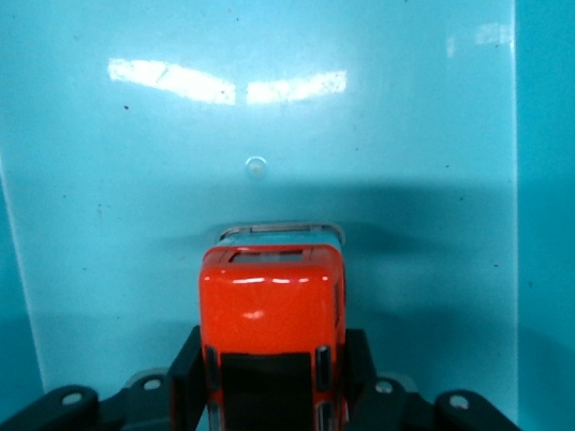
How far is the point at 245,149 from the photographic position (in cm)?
17.4

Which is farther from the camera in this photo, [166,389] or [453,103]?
[453,103]

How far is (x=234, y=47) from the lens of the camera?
16.7 cm

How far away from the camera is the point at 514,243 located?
0.568ft

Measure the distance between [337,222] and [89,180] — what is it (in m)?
0.107

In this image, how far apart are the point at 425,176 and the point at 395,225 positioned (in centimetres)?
2.4

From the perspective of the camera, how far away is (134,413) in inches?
4.24

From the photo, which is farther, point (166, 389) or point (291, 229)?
point (291, 229)

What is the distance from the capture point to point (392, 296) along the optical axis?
181mm

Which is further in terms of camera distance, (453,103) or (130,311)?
(130,311)

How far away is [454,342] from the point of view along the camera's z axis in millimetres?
183

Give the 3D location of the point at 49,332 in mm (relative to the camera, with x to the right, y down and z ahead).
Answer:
(-106, 52, 192)

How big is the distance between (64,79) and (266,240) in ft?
0.355

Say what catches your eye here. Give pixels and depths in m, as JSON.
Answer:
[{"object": "bus", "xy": [273, 300], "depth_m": 0.126}]

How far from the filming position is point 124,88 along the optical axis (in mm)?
172

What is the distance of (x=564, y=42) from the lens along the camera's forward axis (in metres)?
0.133

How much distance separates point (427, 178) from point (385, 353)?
8.0 cm

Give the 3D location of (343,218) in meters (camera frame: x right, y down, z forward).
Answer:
(0.024, 0.001, 0.176)
